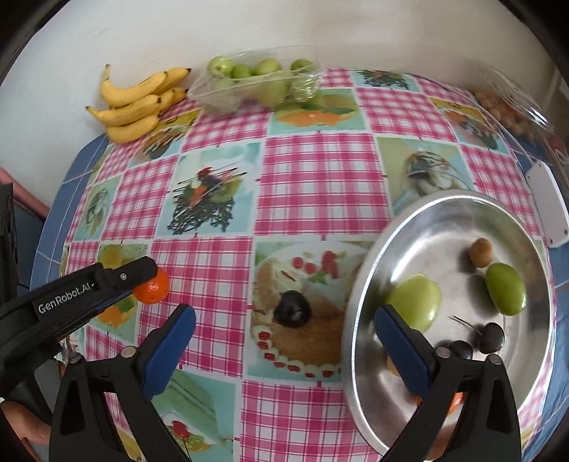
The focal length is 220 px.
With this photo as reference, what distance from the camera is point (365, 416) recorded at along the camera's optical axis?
0.100m

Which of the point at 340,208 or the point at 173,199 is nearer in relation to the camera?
the point at 340,208

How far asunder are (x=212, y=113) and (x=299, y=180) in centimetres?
18.1

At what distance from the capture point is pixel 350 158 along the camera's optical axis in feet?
0.678

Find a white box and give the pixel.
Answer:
(548,210)

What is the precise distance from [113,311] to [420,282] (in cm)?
31.1

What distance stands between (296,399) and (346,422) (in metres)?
0.046

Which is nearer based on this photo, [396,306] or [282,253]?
[396,306]

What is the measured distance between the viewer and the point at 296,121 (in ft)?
0.782

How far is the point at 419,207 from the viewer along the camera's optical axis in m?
0.141

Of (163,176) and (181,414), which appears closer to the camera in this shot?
(181,414)

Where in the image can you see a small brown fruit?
(479, 251)

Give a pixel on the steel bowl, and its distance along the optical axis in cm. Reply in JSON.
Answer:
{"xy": [370, 263], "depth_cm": 13.6}

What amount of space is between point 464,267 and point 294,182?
184 millimetres

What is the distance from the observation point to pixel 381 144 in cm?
20.6

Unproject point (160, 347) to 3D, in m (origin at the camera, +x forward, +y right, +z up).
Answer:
(0.070, -0.049, -0.041)

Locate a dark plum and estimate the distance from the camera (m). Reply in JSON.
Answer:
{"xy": [294, 307], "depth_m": 0.148}

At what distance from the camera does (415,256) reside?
158 mm

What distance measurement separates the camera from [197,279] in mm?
191

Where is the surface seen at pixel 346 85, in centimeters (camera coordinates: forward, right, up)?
(26.3, 9.8, 24.6)

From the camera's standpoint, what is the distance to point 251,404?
14.3 centimetres
